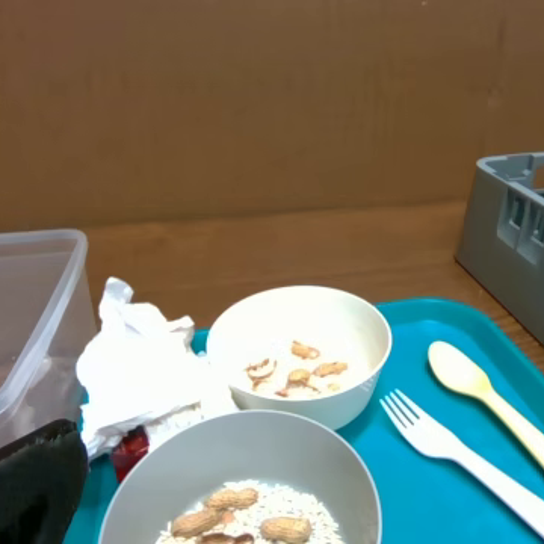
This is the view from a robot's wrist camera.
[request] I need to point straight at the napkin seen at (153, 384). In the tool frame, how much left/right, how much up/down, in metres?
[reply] Move the gripper 0.092 meters to the left and 0.103 meters down.
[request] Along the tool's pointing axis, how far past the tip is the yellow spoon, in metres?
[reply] I'd say 0.207 meters.
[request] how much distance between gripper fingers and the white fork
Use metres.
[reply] 0.225 meters, roughly.
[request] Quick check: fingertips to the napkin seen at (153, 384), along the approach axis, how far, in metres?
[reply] 0.146 meters forward.
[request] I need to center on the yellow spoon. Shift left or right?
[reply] Pretty sure it's right.
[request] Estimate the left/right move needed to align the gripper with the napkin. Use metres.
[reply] Approximately 0.092 meters to the left.
